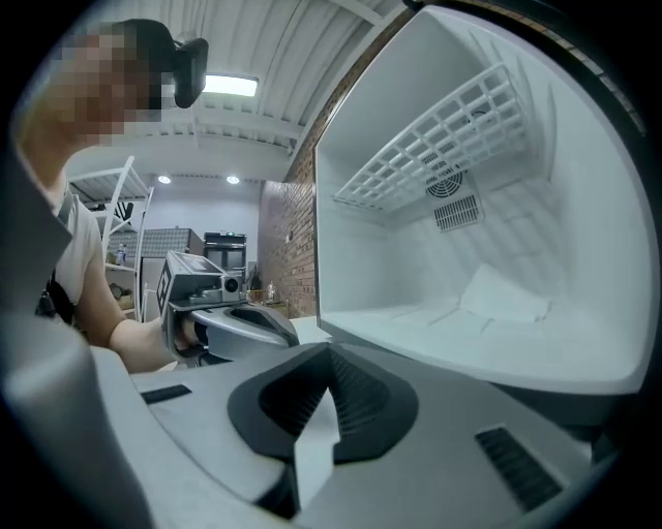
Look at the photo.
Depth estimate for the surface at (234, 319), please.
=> 12.6 centimetres, roughly.
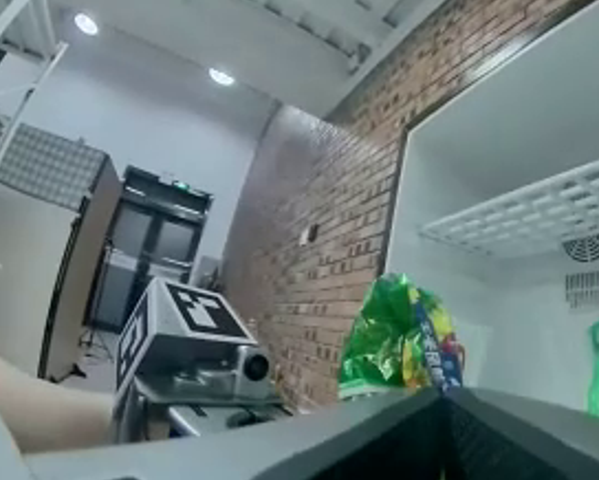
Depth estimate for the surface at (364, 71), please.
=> 203.3 centimetres, roughly.
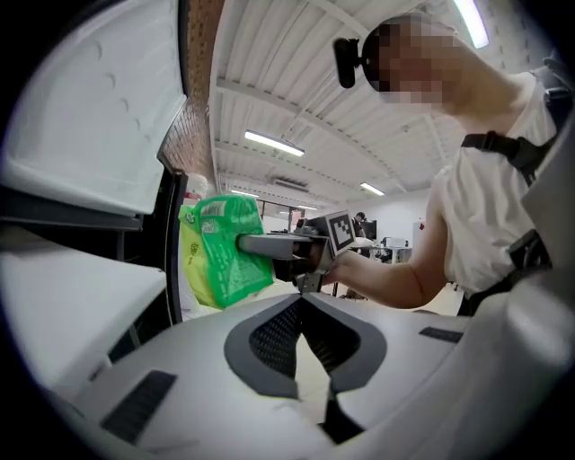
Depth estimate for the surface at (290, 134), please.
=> 217.0 centimetres, roughly.
